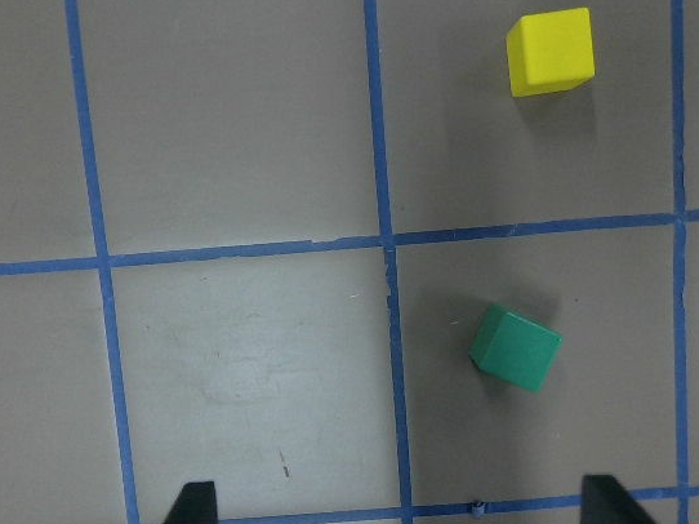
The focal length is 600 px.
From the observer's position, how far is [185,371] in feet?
1.670

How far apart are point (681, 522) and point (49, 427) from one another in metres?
0.557

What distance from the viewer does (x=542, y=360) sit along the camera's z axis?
45.2cm

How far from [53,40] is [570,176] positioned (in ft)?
1.426

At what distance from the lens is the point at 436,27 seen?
1.589 feet

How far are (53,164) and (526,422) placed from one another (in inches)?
17.84

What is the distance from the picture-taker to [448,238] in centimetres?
49.8

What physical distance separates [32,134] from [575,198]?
450 mm

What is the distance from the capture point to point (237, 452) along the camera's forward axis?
1.689 feet

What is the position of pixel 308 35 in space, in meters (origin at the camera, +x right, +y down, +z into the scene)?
(-0.033, -0.182, 0.485)

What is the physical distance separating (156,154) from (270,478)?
0.292 meters

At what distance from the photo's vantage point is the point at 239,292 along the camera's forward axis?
1.650 ft

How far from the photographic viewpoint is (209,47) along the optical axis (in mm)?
487

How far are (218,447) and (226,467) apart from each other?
0.77 inches

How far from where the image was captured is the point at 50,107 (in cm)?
49.1

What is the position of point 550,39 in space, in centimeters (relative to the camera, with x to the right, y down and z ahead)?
(14.5, -16.1, 43.7)

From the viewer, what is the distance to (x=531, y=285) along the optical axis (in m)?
0.501

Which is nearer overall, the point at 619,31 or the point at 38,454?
the point at 619,31

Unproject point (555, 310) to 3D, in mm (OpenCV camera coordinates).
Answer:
(173, 41, 503)
